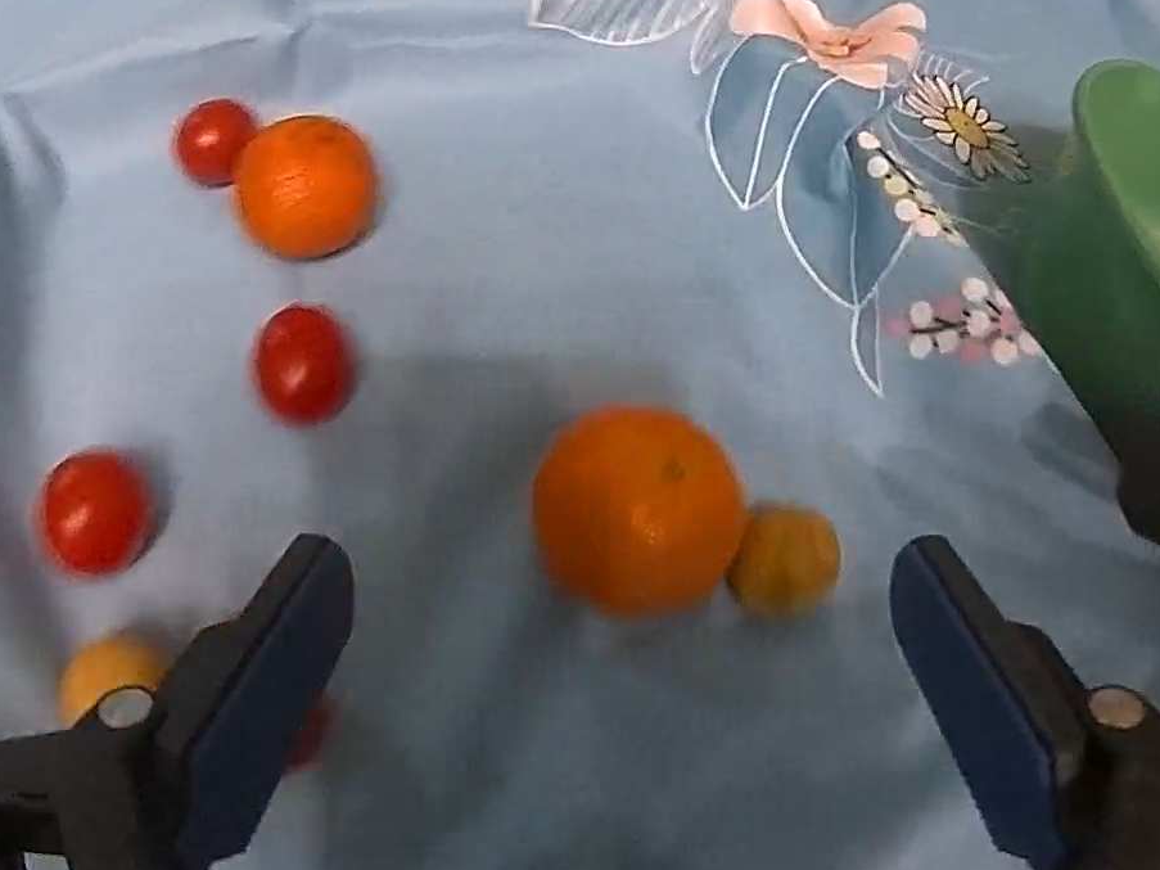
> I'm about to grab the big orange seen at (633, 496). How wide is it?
4.4 cm
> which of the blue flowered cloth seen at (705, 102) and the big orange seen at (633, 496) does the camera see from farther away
the blue flowered cloth
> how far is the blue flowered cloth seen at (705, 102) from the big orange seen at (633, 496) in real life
17.3 cm
